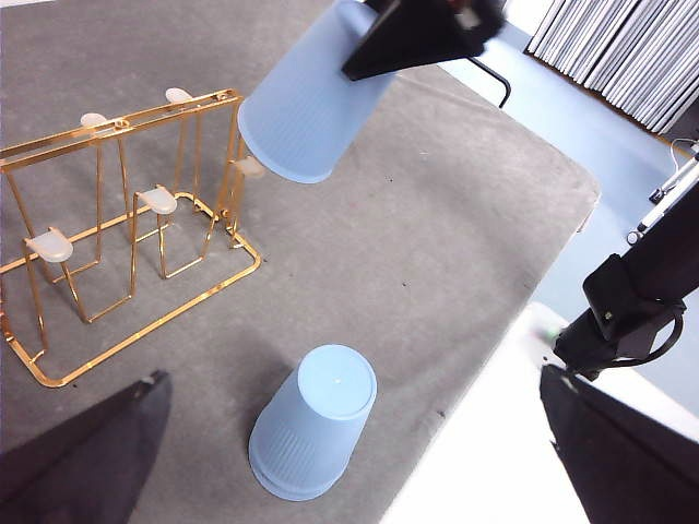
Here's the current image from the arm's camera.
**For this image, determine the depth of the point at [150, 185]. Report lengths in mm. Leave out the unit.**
573

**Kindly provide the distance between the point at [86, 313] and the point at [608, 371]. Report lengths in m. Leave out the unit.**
0.581

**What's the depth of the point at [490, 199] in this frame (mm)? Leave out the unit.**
773

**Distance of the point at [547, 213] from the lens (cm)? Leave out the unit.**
79.7

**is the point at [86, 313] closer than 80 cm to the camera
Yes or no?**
Yes.

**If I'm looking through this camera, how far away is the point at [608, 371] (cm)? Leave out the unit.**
61.0

